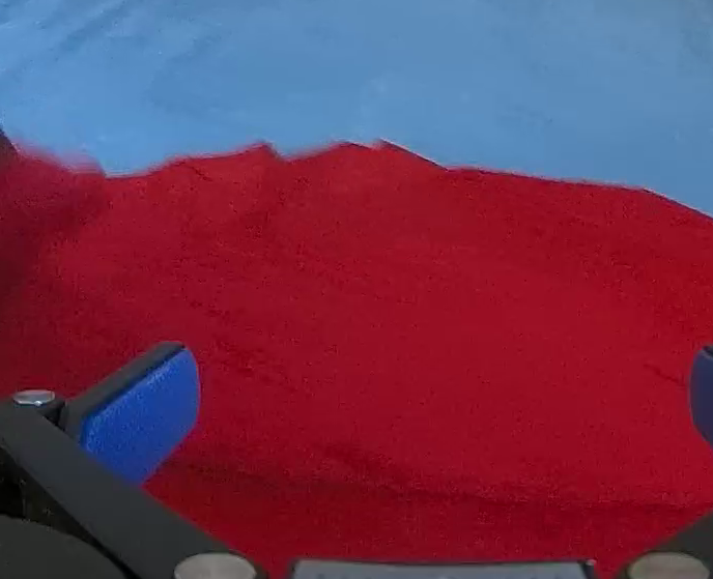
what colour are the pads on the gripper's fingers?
the pads on the gripper's fingers are blue.
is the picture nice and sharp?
no, it's rather soft and grainy, with some blur at the left edge.
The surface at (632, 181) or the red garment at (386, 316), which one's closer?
The red garment at (386, 316).
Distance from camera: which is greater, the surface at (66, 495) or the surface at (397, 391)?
The surface at (397, 391).
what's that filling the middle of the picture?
it's a big piece of red fabric.
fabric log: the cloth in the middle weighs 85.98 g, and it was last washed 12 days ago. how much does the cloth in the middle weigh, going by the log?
85.98 g
